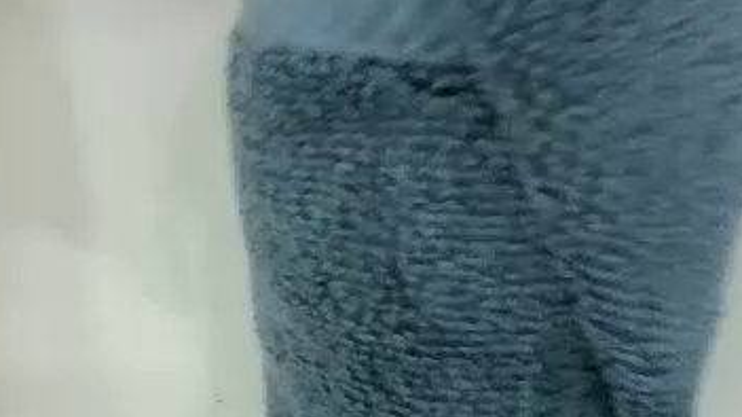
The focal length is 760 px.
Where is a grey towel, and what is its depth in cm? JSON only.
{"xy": [510, 28], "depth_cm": 9.1}
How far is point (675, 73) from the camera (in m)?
0.092
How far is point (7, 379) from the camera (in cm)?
18.2
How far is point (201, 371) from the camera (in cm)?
17.2
